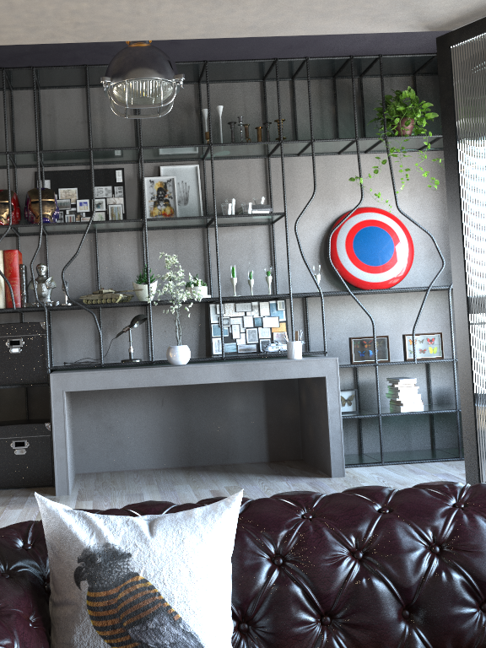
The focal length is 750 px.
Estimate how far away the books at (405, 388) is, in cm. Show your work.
Endpoints: (388, 388), (418, 387)
Actual span ~ 24.6 cm
Span in pixels = sqrt((418 - 388)**2 + (388 - 387)**2) = 30 px
Depth = focal length * actual span / span in pixels = 750 * 24.6 / 30 = 615.0 cm
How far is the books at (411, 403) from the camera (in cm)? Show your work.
Endpoints: (389, 403), (423, 403)
Actual span ~ 27.3 cm
Span in pixels = 423 - 389 = 34 px
Depth = focal length * actual span / span in pixels = 750 * 27.3 / 34 = 602.2 cm
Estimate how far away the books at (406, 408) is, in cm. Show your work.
Endpoints: (389, 408), (423, 407)
Actual span ~ 27.8 cm
Span in pixels = sqrt((423 - 389)**2 + (408 - 407)**2) = 34 px
Depth = focal length * actual span / span in pixels = 750 * 27.8 / 34 = 613.2 cm
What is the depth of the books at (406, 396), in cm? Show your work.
Endpoints: (387, 397), (421, 395)
Actual span ~ 27.8 cm
Span in pixels = sqrt((421 - 387)**2 + (397 - 395)**2) = 34 px
Depth = focal length * actual span / span in pixels = 750 * 27.8 / 34 = 613.2 cm
